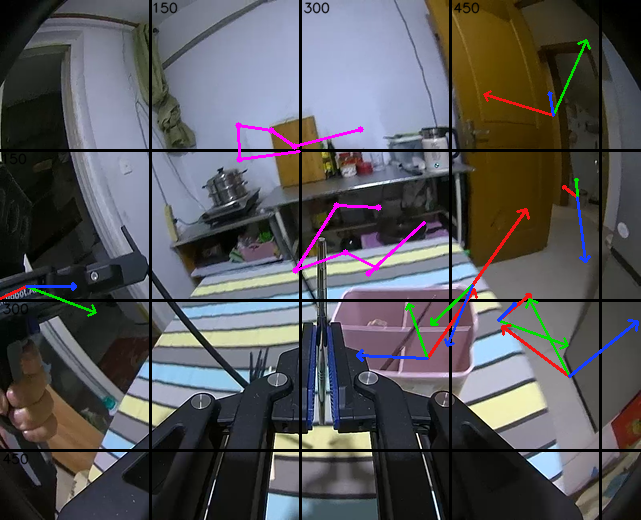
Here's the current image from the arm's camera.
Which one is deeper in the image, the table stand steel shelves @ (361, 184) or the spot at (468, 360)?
table stand steel shelves @ (361, 184)
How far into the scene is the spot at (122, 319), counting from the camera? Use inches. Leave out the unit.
79.6
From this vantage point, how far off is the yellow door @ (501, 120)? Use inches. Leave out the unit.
37.3
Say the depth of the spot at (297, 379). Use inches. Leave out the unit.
3.2
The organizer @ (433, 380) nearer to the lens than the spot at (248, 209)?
Yes.
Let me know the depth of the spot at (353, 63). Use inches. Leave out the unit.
46.1
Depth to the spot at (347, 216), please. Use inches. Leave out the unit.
62.3
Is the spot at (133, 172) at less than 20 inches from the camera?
No.
